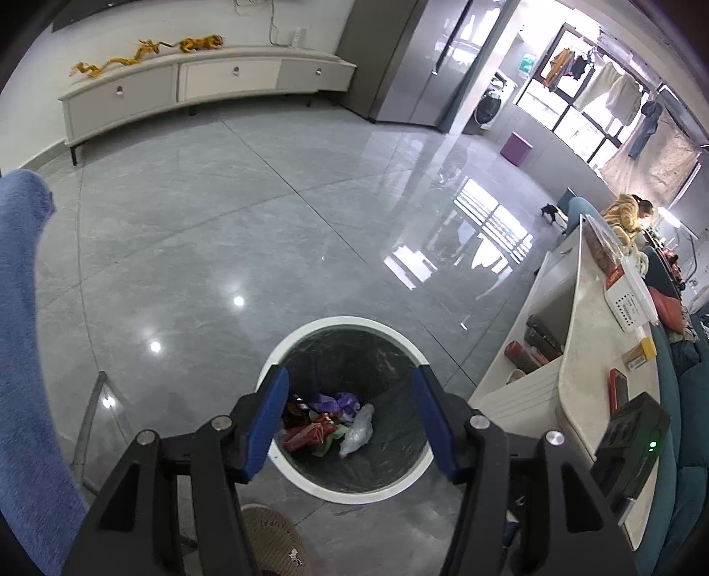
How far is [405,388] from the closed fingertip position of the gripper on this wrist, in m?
0.292

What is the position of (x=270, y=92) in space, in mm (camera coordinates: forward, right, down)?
(1221, -478, -1220)

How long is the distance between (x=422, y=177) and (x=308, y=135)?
2.082 feet

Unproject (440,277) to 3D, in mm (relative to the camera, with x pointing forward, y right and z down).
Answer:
(891, 306, -72)

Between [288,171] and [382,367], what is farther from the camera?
[288,171]

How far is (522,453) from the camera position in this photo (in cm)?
6.1

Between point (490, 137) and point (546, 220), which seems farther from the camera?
point (490, 137)

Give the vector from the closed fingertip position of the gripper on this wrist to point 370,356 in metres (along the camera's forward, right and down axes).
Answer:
(0.279, 0.030, 0.054)

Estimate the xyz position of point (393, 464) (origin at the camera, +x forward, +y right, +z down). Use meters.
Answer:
(0.336, 0.061, 0.240)

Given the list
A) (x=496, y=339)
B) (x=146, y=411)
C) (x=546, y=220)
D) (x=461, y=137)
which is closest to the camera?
(x=146, y=411)

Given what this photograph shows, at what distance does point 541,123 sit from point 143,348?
4103 mm

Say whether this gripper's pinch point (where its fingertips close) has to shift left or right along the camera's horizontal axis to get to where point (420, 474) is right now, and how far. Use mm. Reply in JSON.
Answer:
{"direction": "right", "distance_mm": 86}

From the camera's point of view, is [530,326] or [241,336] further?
[530,326]

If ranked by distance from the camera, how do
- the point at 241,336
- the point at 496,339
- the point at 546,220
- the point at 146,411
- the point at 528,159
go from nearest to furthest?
the point at 146,411 → the point at 241,336 → the point at 496,339 → the point at 546,220 → the point at 528,159

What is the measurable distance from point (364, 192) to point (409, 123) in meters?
1.418

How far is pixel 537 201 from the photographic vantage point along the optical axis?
2.050 m

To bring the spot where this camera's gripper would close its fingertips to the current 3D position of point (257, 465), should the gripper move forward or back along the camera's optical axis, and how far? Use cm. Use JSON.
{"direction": "back", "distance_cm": 6.1}

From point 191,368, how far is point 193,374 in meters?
0.014

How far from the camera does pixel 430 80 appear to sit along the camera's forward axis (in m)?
1.467

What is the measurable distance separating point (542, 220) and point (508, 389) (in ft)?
6.605

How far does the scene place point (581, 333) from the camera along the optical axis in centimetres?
29.8

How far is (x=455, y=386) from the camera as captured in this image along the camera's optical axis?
2.196ft

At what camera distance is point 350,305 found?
0.710 m

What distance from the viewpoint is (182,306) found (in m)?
0.558

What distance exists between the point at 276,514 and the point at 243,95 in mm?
1785

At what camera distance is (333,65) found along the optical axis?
128.2 centimetres

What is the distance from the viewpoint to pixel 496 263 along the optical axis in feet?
3.564
